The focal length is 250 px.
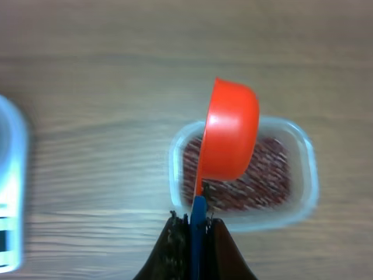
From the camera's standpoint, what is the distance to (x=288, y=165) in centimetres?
30.7

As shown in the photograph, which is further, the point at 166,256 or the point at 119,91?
the point at 119,91

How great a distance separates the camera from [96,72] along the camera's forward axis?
0.363 metres

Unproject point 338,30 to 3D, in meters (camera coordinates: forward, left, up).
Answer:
(0.386, -0.245, 0.177)

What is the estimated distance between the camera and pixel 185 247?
71 millimetres

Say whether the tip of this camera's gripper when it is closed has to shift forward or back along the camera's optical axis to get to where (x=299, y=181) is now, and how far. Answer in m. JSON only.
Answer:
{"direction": "forward", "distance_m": 0.192}

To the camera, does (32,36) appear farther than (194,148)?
Yes

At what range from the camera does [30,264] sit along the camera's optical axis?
31.4cm

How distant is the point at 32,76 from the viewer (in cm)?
36.0

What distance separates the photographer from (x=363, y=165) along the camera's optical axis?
0.344 metres

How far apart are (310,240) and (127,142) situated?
27.7 centimetres

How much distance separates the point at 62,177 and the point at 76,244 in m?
0.086

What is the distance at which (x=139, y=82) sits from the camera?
14.25 inches

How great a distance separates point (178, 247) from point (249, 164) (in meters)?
0.264

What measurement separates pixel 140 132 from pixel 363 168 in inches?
12.59

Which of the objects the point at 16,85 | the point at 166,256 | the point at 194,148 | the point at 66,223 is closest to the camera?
the point at 166,256

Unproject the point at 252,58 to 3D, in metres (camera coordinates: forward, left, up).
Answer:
(0.373, -0.099, 0.122)

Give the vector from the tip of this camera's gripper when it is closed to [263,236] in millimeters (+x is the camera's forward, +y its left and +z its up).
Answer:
(229, -95, -91)

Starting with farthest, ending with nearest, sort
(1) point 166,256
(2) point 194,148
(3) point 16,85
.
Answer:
(3) point 16,85
(2) point 194,148
(1) point 166,256

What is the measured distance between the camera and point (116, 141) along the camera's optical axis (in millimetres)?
345

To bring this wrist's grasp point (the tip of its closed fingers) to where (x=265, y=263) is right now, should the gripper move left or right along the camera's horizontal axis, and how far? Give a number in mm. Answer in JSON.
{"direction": "right", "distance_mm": 95}

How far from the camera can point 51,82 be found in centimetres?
35.9

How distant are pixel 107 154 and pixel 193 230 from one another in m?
0.281

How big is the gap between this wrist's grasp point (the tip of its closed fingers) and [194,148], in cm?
19.0

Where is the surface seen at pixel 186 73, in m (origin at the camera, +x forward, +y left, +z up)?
(0.366, 0.000, 0.096)

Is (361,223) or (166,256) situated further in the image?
(361,223)

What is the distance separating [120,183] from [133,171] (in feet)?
0.073
